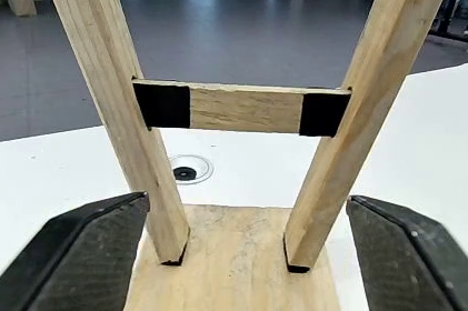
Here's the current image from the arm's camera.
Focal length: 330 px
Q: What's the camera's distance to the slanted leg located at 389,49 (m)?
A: 0.133 m
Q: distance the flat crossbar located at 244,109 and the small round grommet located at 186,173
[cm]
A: 20.4 cm
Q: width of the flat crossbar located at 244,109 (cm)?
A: 2.3 cm
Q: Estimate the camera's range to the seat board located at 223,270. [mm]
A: 220 mm
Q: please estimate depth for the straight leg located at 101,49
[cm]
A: 13.9 cm
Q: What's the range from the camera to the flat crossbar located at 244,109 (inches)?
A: 6.6 in
